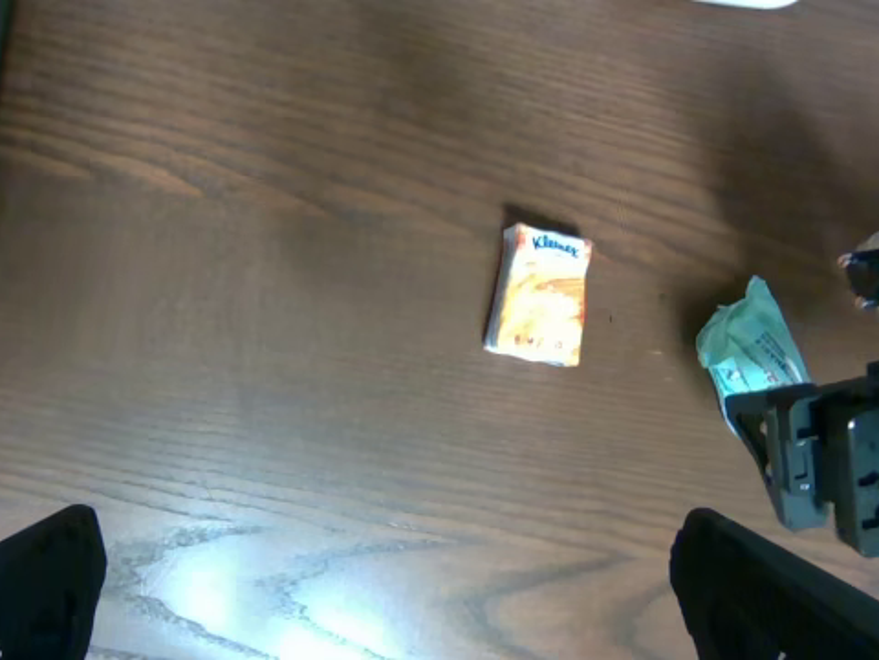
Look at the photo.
Where does the teal packet sit laterally compared with the fingertips, in m? Use signs: + is right.
=> 0.208
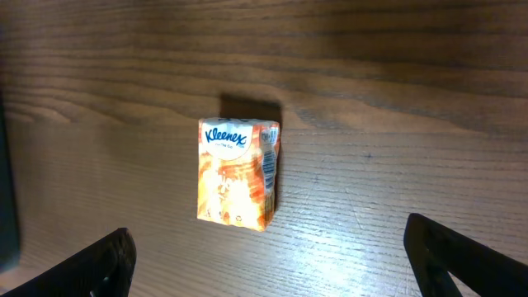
Where does the small orange tissue packet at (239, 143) sit laterally compared with the fingertips, in m? Positive means right.
=> -0.014
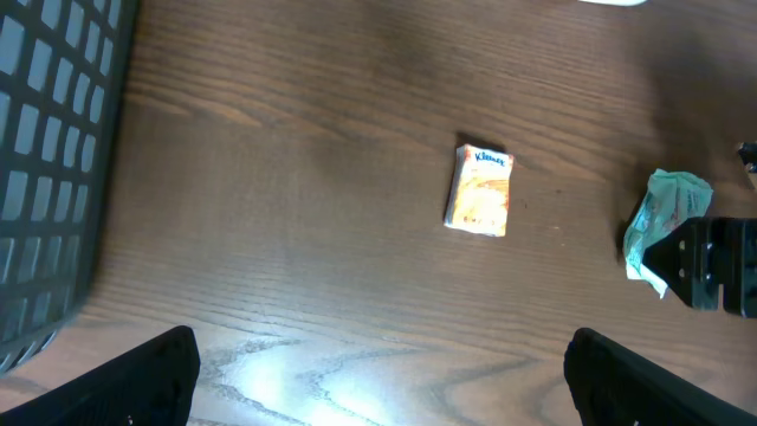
Where does the teal packet sit laterally compared with the fingertips, in m? Count right as positive.
=> 0.287
